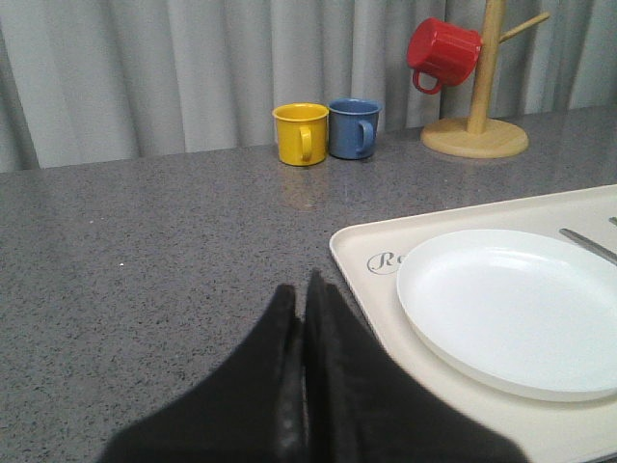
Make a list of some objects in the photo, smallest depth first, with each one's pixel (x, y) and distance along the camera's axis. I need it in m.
- white plate: [527, 314]; 0.362 m
- beige tray: [368, 257]; 0.443 m
- metal cutlery: [588, 244]; 0.448 m
- red mug: [448, 52]; 0.605 m
- yellow mug: [302, 128]; 0.613 m
- blue mug: [353, 122]; 0.633 m
- wooden mug holder: [477, 135]; 0.699 m

